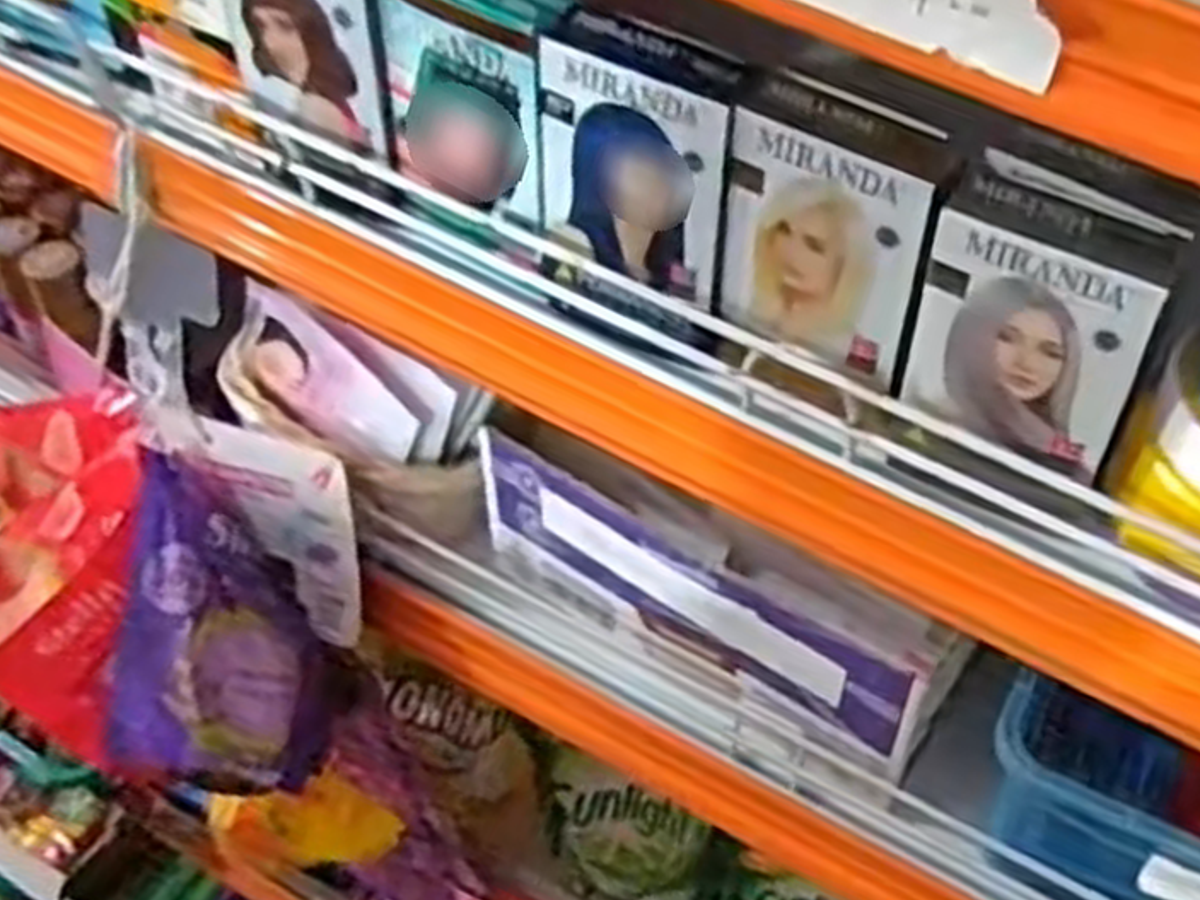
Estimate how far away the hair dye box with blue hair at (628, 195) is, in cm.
44.9
